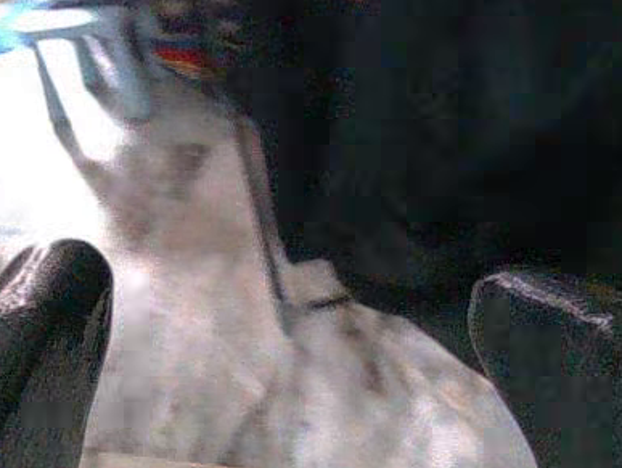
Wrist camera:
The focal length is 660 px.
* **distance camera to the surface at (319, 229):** 536 millimetres
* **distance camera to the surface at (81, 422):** 85 millimetres
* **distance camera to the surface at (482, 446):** 900 millimetres
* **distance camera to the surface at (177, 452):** 927 millimetres
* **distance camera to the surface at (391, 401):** 966 millimetres
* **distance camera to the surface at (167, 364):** 1058 millimetres
